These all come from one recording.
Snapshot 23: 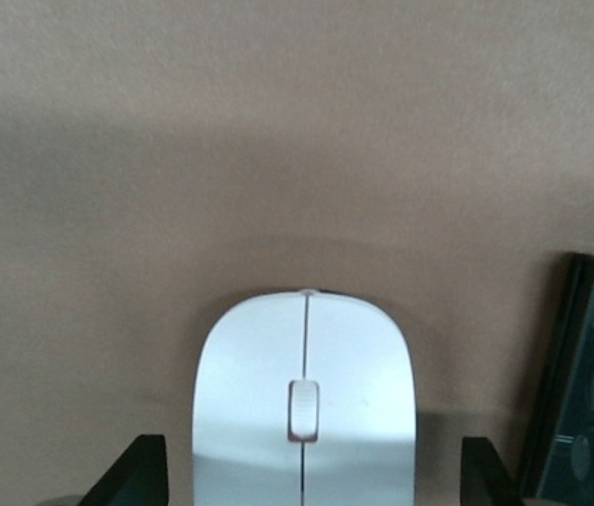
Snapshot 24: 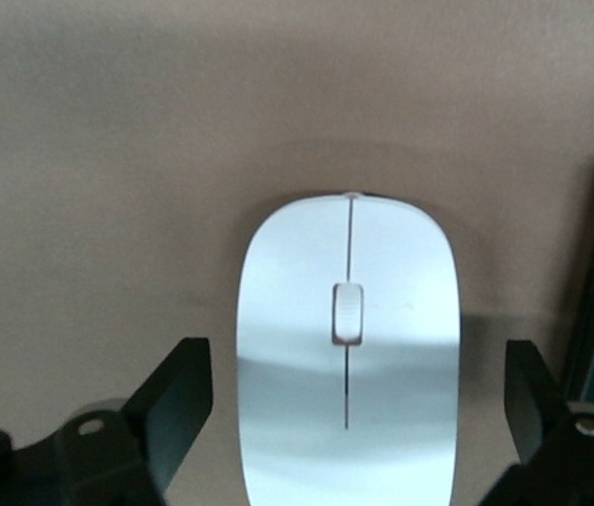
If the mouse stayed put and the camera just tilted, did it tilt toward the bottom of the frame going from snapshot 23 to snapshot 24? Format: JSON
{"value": "yes"}
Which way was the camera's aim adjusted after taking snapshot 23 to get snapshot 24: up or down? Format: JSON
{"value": "down"}
